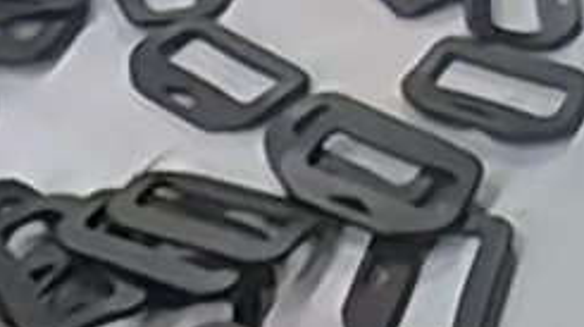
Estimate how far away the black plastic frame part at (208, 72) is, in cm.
56.2
